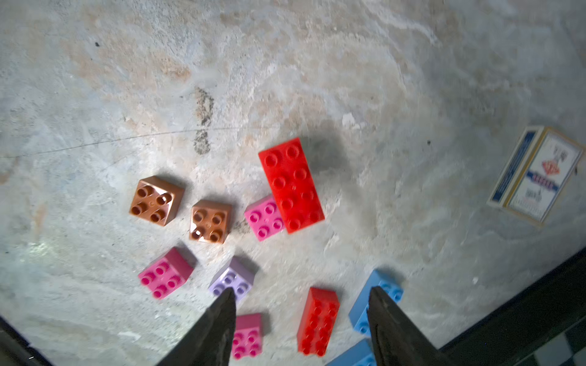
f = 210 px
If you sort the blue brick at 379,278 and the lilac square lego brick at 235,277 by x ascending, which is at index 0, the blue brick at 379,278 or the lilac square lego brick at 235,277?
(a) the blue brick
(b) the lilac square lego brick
(b)
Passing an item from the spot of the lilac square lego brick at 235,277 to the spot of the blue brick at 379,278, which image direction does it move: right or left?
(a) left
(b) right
(b)
